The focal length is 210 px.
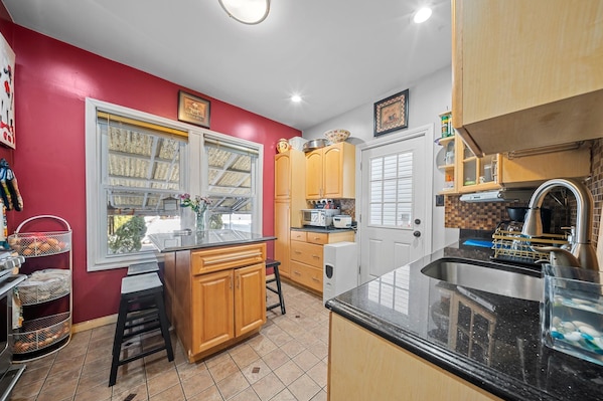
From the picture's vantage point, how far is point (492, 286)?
3.85 feet

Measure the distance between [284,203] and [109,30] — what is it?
2.57m

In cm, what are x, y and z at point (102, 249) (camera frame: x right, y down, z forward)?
(-196, 48, 215)

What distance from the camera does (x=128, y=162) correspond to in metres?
2.37

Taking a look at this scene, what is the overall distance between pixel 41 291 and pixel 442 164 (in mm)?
3684

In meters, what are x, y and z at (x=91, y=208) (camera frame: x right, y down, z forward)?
(-2.00, 0.07, 2.07)

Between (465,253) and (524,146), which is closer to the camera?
(524,146)

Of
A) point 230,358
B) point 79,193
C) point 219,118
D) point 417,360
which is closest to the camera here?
point 417,360

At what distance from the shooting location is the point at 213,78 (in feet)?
8.07

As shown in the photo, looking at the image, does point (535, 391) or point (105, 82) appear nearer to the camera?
point (535, 391)

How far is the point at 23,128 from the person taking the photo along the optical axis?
1.81 metres

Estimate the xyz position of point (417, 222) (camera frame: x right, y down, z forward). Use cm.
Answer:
(133, 25, 243)

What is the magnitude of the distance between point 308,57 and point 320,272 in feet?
8.03

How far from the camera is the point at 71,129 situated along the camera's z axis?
1992 mm

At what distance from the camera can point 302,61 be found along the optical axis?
2164mm

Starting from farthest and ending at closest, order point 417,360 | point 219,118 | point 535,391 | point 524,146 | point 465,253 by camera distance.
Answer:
point 219,118 > point 465,253 > point 524,146 > point 417,360 > point 535,391

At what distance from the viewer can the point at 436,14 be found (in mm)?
1606

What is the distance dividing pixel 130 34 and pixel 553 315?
3.00m

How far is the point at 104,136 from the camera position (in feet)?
7.22

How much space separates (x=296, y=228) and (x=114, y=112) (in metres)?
2.46

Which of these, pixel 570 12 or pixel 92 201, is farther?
pixel 92 201

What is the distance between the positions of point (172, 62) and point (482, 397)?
9.96ft

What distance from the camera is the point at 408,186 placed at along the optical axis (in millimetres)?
2555
